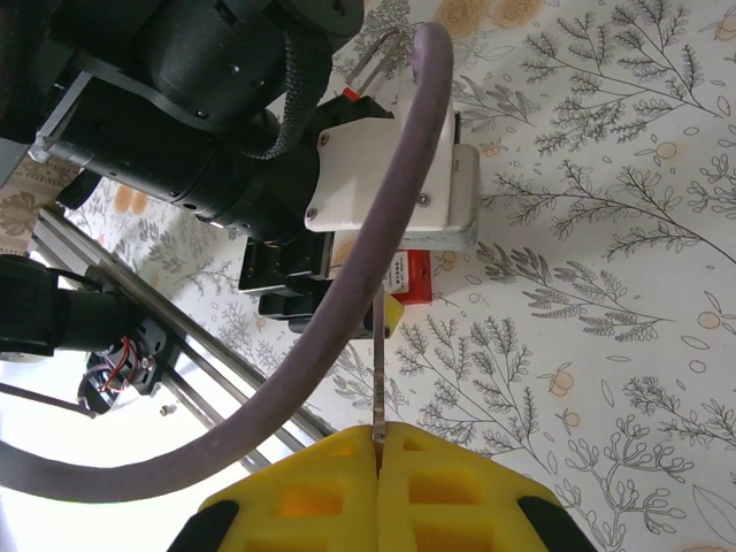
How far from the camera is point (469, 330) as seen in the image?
276 mm

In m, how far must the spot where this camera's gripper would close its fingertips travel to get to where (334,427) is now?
0.239

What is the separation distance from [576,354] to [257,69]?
0.685 ft

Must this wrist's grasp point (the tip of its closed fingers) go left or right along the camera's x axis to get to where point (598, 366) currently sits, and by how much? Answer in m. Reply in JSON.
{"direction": "right", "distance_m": 0.118}

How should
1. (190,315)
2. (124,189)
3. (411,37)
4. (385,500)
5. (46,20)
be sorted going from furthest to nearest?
1. (124,189)
2. (190,315)
3. (411,37)
4. (46,20)
5. (385,500)

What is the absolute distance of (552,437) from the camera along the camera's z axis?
241 mm

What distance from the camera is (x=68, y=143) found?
153 millimetres

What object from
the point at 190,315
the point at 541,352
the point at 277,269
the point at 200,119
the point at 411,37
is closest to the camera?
the point at 200,119

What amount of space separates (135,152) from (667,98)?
26.0 centimetres

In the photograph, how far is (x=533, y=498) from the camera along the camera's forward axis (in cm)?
6.2

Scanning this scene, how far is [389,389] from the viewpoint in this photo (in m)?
0.300

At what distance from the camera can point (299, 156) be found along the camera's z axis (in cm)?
20.8

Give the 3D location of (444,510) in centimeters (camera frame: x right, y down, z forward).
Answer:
(1.0, 3.2, 6.0)

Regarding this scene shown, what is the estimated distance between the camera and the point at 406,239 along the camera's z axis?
20.2 centimetres

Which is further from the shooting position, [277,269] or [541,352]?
[541,352]

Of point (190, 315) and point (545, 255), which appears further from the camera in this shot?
point (190, 315)

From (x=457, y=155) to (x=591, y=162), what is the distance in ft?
0.374

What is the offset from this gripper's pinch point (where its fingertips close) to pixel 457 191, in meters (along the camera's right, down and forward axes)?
(0.033, -0.069, 0.087)

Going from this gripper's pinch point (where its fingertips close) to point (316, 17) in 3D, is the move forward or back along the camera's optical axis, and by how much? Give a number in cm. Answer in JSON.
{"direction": "forward", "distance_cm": 3.3}

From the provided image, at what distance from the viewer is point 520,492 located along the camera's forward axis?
6.4cm

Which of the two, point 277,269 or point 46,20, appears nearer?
point 46,20

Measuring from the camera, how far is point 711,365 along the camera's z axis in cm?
20.9

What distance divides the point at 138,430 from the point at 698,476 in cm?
45.8

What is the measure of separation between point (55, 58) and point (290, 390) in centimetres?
12.2

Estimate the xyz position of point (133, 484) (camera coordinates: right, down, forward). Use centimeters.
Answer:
(-4.1, 3.6, 7.6)

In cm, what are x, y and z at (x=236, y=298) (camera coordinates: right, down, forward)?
(-11.9, 2.0, 39.7)

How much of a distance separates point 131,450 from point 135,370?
0.081 m
